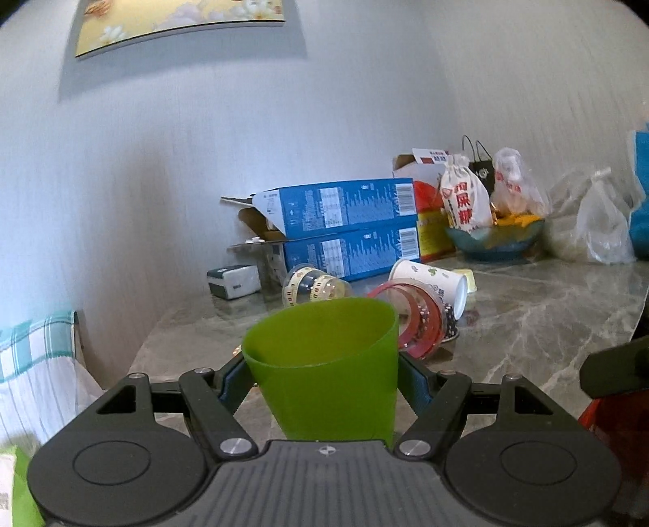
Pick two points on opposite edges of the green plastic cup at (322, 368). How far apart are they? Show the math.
Real span ≈ 6.3 cm
Edge pixels: (249, 366), (397, 372)
Span in pixels = √((397 − 249)² + (372 − 366)²) = 148 px
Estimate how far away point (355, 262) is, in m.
0.626
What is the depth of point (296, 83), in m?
0.776
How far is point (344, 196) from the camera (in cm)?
59.3
